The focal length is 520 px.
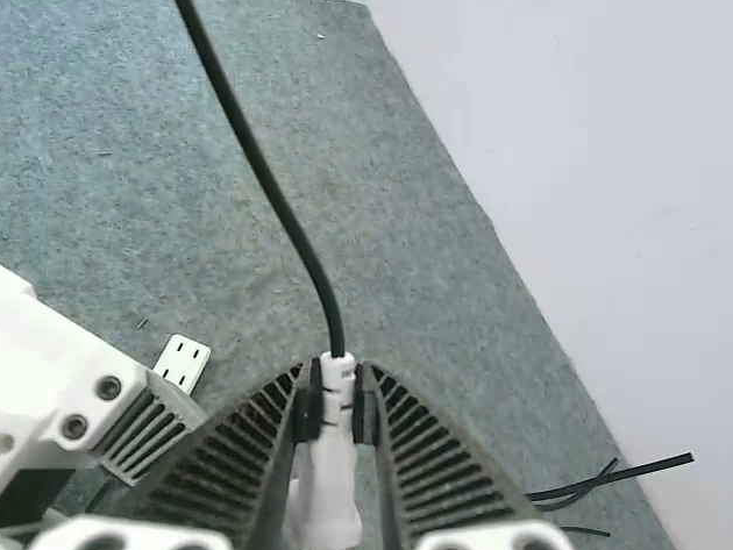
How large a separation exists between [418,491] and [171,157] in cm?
45.7

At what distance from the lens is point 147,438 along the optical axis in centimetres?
12.5

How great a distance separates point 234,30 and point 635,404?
589 mm

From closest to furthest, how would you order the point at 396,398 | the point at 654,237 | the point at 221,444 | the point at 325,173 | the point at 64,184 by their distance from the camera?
the point at 221,444 < the point at 396,398 < the point at 64,184 < the point at 654,237 < the point at 325,173

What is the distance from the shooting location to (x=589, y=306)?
541 mm

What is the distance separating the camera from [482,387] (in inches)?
19.61

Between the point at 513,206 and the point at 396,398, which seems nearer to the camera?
the point at 396,398

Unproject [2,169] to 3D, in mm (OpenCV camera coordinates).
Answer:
(-279, -81, 408)

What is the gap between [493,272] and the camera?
58.6 centimetres

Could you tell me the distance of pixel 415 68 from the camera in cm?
68.6

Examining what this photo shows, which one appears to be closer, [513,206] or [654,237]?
[654,237]

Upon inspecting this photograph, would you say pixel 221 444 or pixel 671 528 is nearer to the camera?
pixel 221 444

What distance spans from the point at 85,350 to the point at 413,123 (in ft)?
1.938

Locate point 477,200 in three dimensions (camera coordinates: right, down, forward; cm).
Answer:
(13.6, -9.1, 63.7)

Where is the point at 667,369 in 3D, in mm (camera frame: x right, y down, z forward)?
(281, 88, 487)

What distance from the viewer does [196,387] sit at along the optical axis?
386 millimetres

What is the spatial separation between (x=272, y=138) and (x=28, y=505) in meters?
0.463

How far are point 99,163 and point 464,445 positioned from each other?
443mm

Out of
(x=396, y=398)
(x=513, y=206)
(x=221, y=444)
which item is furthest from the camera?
(x=513, y=206)

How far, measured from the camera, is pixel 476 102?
24.28 inches

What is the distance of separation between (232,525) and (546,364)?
521mm

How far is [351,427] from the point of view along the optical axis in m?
0.122

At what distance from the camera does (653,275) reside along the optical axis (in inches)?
19.08
